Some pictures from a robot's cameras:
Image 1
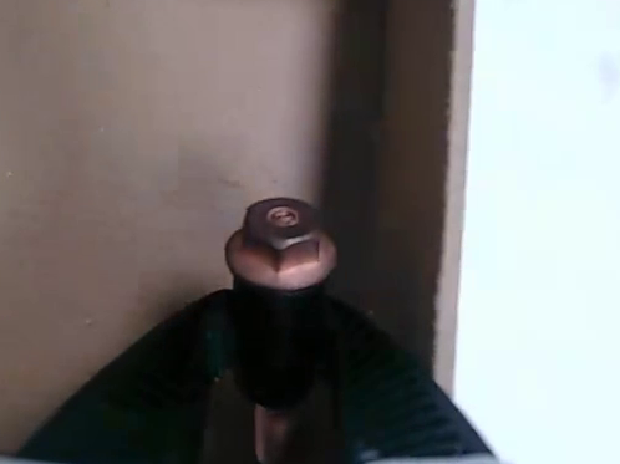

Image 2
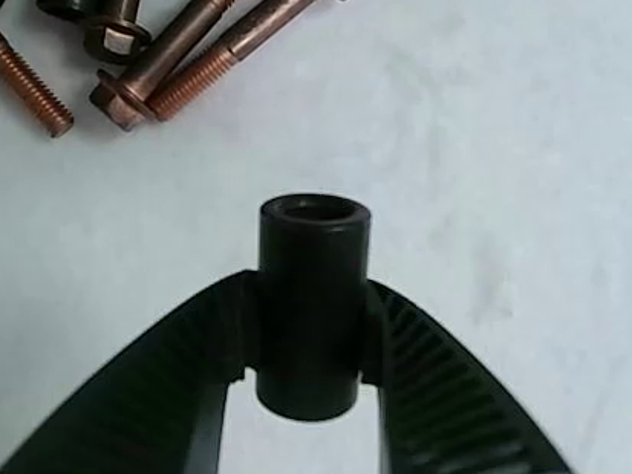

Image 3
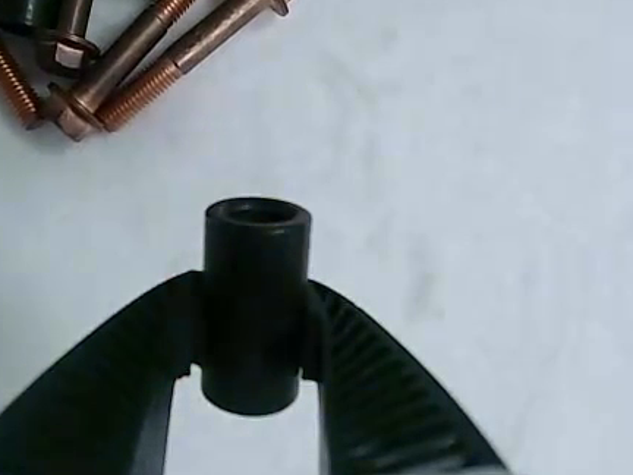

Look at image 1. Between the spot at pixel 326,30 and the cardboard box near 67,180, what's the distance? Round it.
about 4 inches

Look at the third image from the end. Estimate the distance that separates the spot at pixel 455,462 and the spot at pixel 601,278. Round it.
about 4 inches

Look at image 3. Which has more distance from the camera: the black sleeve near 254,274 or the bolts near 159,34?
the bolts

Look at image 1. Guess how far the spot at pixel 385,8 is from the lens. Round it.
about 7 inches

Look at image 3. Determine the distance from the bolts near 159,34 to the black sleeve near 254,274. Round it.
about 4 inches

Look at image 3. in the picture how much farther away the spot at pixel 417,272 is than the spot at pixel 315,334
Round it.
about 4 inches

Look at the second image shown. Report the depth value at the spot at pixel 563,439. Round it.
about 9 inches

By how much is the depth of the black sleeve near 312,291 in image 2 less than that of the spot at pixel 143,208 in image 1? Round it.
2 inches

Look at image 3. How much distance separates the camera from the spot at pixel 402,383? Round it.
about 4 inches

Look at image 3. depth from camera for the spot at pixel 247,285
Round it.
about 5 inches

